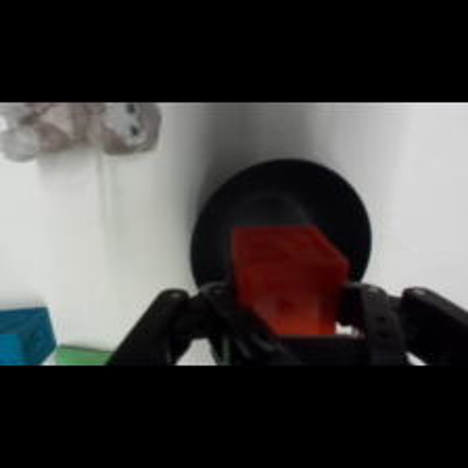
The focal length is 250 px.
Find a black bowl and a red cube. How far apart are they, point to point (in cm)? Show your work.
Black bowl: pixel (214, 224), depth ≈ 26.3 cm
Red cube: pixel (285, 283), depth ≈ 12.0 cm
Offset across the image ≈ 5.7 cm
Depth offset = 26.3 − 12.0 = 14.3 cm
Straight-line distance = √(offset across the image² + depth offset²) = √(5.7² + 14.3²) = 15.4 cm
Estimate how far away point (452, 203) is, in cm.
30.6
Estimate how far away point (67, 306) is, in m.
0.302
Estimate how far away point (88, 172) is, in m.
0.268
